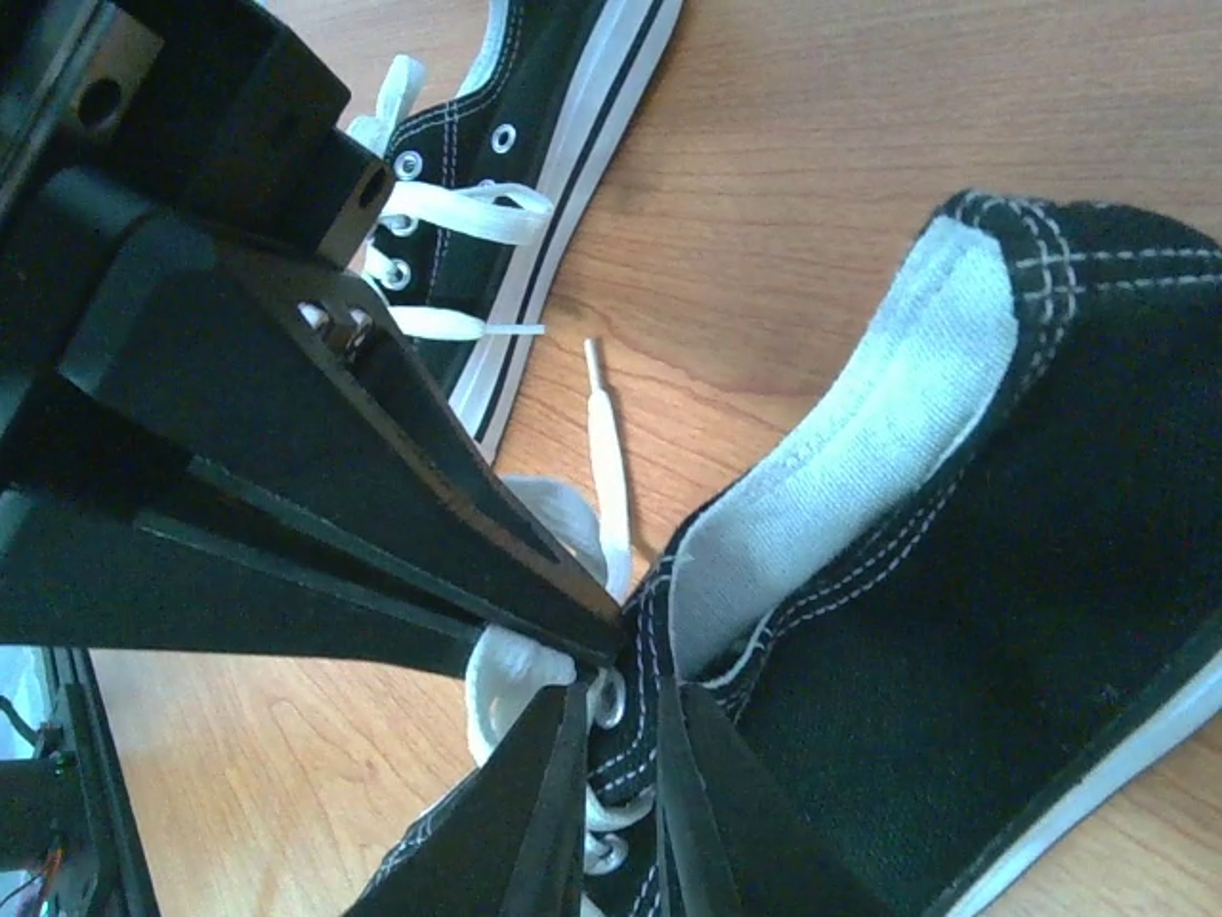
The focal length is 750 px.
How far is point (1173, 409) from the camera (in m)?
0.09
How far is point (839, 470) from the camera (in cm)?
11.3
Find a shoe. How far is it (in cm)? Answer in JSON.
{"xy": [499, 167], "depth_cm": 22.7}
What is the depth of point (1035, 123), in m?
0.15
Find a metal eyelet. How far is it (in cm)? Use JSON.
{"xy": [405, 157], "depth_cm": 23.8}
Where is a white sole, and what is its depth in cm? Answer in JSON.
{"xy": [493, 367], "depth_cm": 23.8}
